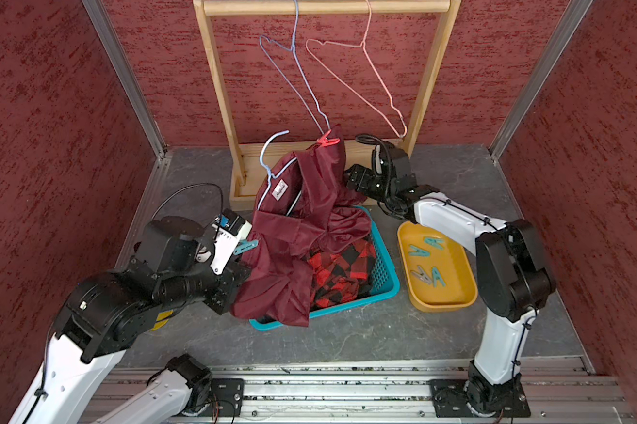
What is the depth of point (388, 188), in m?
0.768
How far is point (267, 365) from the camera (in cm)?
80.9
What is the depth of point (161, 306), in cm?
42.3
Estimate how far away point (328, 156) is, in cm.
71.9
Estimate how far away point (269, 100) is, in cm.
111.0
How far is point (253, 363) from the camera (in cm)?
79.9
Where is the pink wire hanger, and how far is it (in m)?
(401, 117), 0.777 m
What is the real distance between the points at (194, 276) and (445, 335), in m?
0.645
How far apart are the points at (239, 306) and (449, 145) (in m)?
0.938
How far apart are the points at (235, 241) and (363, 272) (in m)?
0.388
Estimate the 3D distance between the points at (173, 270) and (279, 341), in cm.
48.3
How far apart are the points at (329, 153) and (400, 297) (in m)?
0.437
